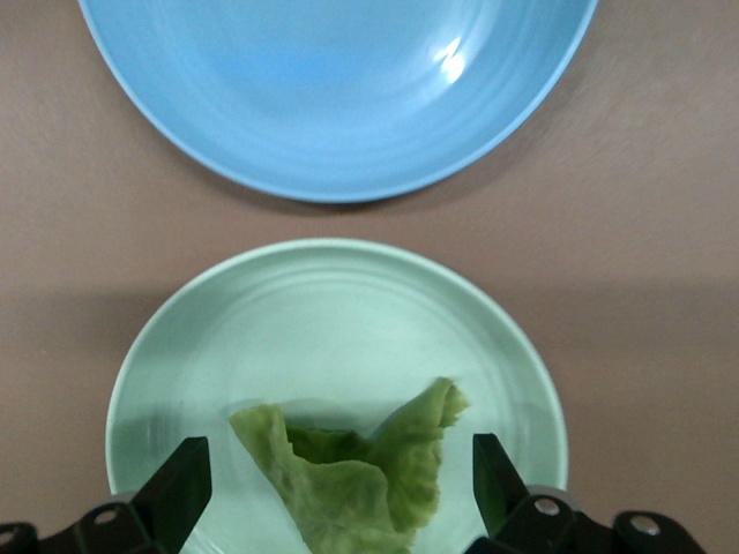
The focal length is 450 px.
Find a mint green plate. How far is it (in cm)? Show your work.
Location: (335, 329)
Opposite edges: (112, 396), (557, 396)
Size in the image = 557 − 112 = 445 px
Actual size ≈ 18.3 cm
Depth = focal length × actual size / size in the image = 450 × 18.3 / 445 = 18.5 cm
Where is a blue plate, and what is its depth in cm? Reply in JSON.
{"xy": [319, 100], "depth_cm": 18.4}
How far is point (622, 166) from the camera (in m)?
0.191
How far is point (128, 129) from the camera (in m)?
0.197
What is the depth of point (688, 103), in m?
0.186
